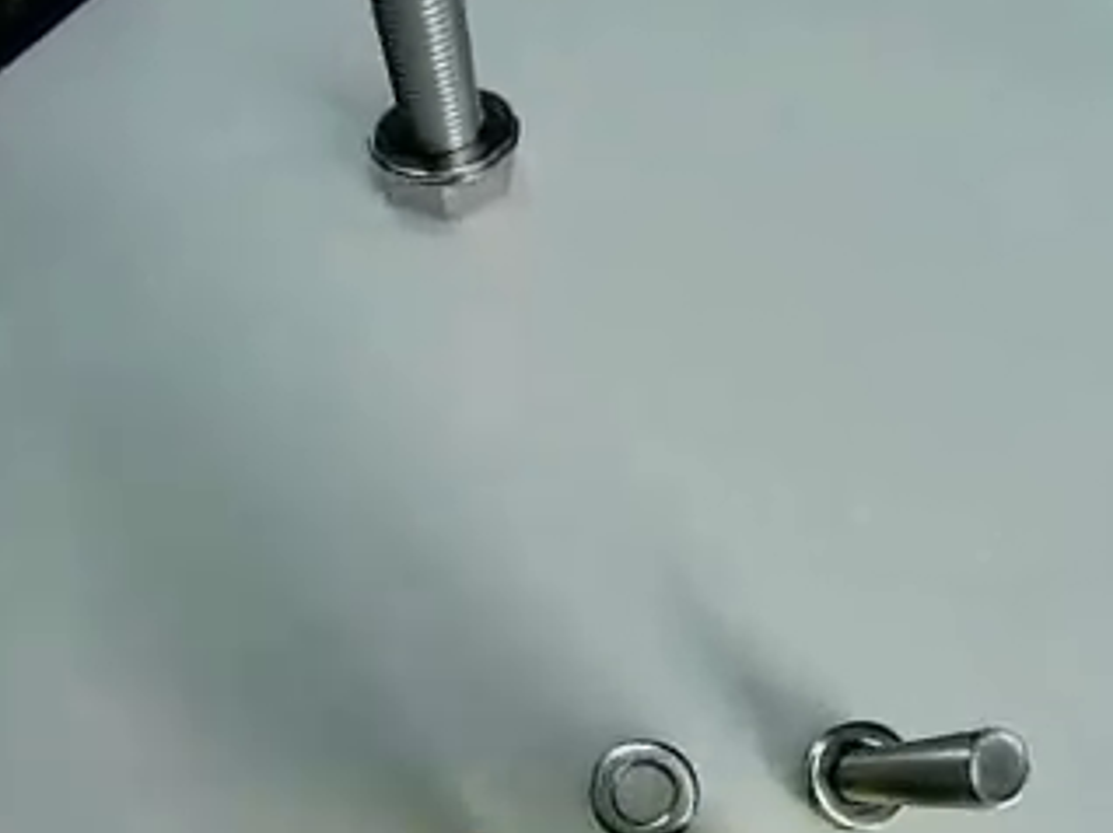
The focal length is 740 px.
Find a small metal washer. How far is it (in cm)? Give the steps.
Pixel: (631, 761)
Edge pixels: (593, 792), (698, 792)
Apparent size = 698 - 593 = 105 px
True size ≈ 1.9 cm
Distance from the camera = focal length × true size / apparent size = 740 × 1.9 / 105 = 13.4 cm
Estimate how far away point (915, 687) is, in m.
0.132
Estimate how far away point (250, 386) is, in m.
0.159
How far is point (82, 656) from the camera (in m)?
0.139
